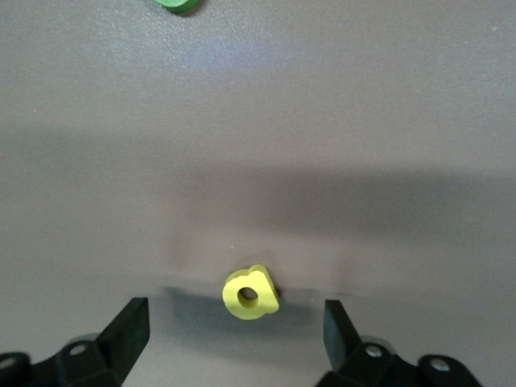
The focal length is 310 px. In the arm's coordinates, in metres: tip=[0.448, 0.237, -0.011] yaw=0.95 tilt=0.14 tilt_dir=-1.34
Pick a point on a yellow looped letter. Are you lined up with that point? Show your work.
Yellow looped letter: at (251, 294)
Where the gripper would land: (239, 308)
Offset right in the picture ≈ 0.007 m
Offset up in the picture ≈ 0.010 m
Picture right, in the arm's axes = (cos(yaw), sin(yaw)) = (cos(0.95), sin(0.95)) = (0.582, 0.813)
Picture up, in the arm's axes = (-sin(yaw), cos(yaw)) = (-0.813, 0.582)
Move = offset right × picture right + offset up × picture up = 0.007 × (0.582, 0.813) + 0.010 × (-0.813, 0.582) = (-0.004, 0.012) m
Goal = tip + move = (0.448, 0.237) + (-0.004, 0.012) = (0.444, 0.249) m
Distance to move = √((-0.004)² + 0.012²) = 0.013 m
Lined up (within 0.02 m)? 0.013 < 0.02, so yes
